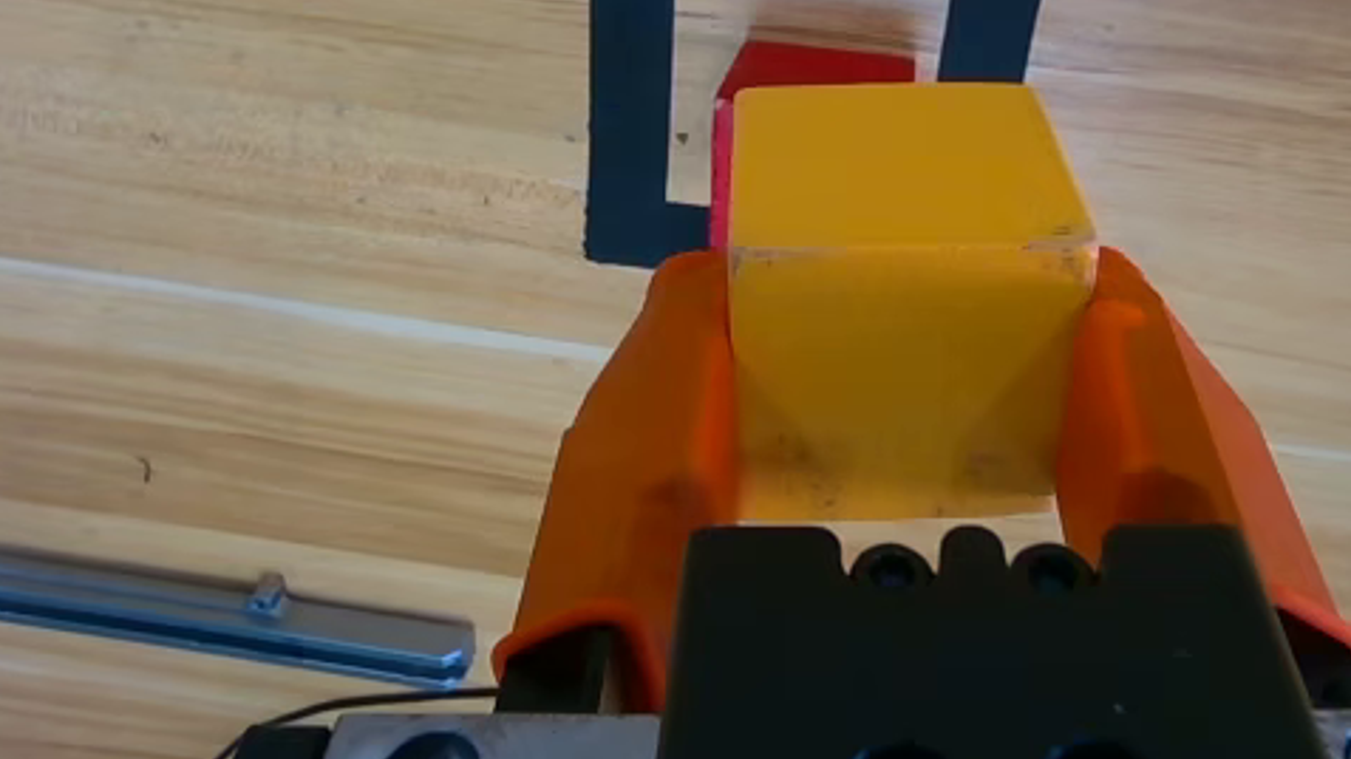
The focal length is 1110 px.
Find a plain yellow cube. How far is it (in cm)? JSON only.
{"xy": [913, 250], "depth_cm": 12.2}
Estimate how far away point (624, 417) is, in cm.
11.1
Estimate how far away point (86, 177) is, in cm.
29.1
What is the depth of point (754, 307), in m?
0.125
